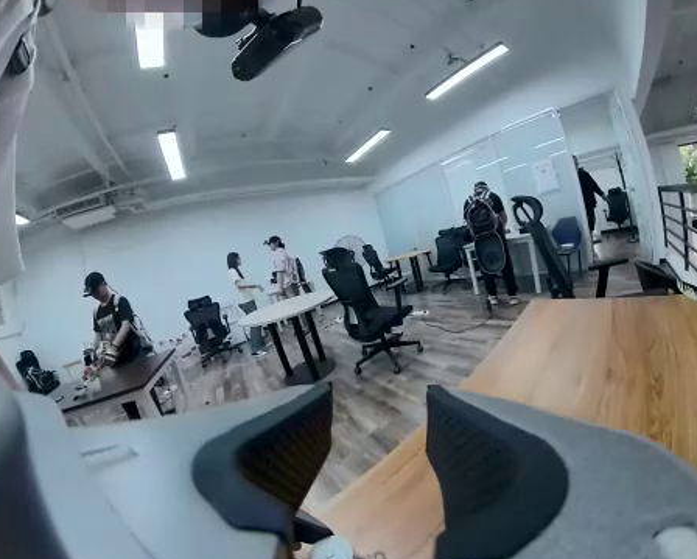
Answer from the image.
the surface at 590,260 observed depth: 2.3 meters.
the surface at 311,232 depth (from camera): 5.0 meters.
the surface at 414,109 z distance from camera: 3.8 meters.
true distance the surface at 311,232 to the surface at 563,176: 4.6 meters.
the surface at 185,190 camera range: 3.7 meters.
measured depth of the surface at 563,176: 2.3 meters.
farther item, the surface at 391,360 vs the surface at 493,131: The surface at 493,131.
